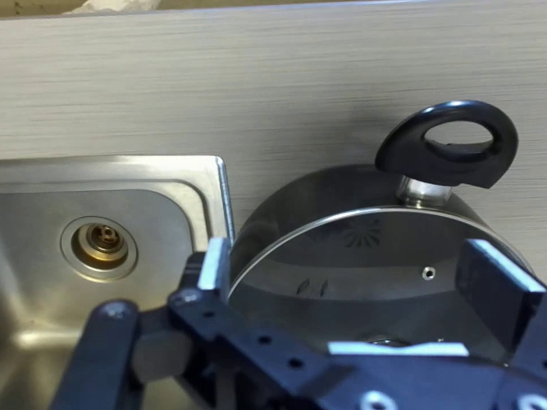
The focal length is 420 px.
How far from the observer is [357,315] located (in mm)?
443

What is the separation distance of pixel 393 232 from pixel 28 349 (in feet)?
2.157

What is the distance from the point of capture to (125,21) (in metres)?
0.335

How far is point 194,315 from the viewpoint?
10.6cm

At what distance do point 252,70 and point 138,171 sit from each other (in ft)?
0.472

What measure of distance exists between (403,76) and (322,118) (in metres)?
0.076

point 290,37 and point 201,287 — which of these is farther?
point 290,37

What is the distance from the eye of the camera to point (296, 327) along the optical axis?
0.447 m

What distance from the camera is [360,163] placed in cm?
38.8

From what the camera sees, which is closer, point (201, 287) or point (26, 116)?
point (201, 287)

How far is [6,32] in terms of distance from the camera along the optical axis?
336 mm

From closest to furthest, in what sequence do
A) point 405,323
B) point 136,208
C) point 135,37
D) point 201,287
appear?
point 201,287 → point 135,37 → point 405,323 → point 136,208

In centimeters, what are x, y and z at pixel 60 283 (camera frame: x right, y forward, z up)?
(-35.1, 68.1, -13.0)

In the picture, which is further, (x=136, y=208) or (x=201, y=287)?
(x=136, y=208)

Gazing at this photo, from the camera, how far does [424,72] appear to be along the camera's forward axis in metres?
0.359

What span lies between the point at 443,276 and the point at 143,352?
34.0cm

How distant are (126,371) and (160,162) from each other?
12.68 inches

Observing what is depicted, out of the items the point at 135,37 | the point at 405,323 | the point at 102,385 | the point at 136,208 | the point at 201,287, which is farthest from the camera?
the point at 136,208

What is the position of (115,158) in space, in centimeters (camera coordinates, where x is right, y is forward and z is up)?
(-14.9, 39.1, 4.4)

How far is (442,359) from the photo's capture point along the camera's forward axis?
0.096 metres

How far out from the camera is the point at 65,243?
0.646 m

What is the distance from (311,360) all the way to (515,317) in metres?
0.079

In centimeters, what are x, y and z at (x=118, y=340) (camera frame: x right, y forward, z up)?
(-3.5, 9.5, -3.1)
